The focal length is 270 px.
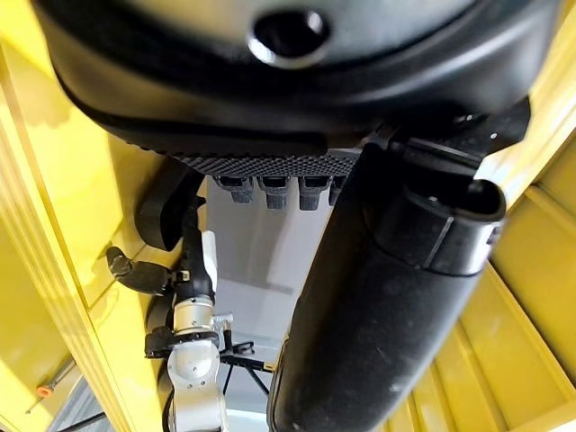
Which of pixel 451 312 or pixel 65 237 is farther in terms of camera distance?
pixel 65 237

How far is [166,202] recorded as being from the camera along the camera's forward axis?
41.3 cm

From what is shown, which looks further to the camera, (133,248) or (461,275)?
(133,248)

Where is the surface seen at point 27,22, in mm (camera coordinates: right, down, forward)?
(-208, -157, 199)

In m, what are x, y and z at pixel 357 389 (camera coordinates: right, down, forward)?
(0.017, 0.048, 0.081)

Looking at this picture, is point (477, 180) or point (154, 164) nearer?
point (477, 180)

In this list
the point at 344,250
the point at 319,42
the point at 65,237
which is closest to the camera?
the point at 319,42

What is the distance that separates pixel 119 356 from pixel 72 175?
1.097 feet

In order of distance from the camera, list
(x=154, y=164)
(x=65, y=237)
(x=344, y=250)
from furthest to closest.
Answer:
(x=154, y=164) → (x=65, y=237) → (x=344, y=250)

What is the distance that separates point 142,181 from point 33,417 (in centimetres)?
90.7

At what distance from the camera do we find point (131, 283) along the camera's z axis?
0.356 meters

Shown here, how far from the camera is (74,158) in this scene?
10.97 inches

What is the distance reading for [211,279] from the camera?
0.384 metres

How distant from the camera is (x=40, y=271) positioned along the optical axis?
32.1cm

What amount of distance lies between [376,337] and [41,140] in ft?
1.052

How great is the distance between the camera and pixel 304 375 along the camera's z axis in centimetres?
8.6

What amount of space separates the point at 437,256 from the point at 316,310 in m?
0.034

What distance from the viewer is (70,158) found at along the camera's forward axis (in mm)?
275

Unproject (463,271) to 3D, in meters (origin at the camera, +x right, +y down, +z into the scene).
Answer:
(0.036, 0.010, 0.060)

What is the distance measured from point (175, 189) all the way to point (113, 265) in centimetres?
13.9

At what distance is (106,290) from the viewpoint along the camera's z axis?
0.389 m

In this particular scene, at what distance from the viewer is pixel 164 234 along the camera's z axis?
1.387 feet
